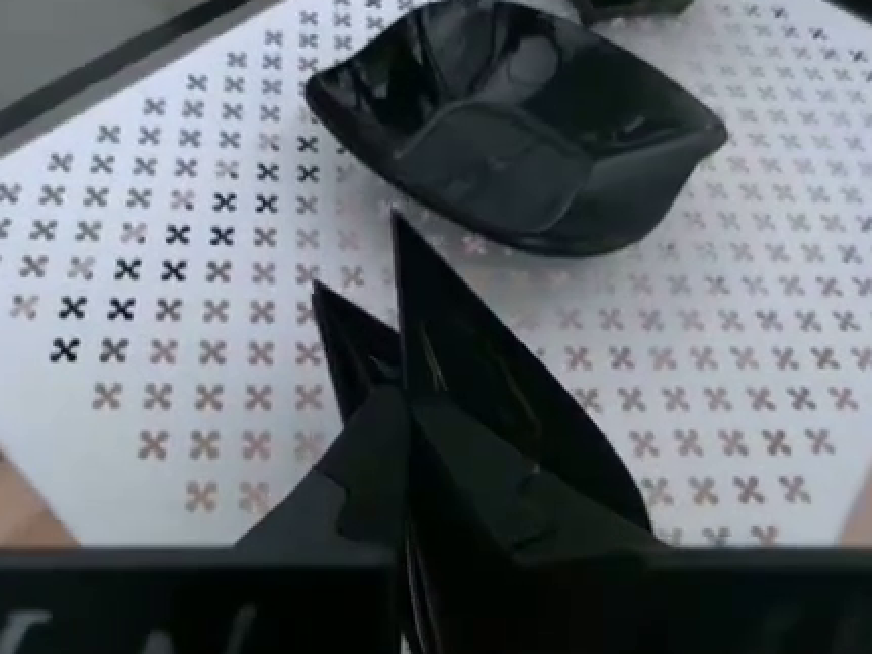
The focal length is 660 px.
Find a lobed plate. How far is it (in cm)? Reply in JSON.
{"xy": [518, 120], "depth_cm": 16.5}
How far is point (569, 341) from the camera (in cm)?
16.5
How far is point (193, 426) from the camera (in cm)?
14.3
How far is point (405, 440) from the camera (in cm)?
8.5
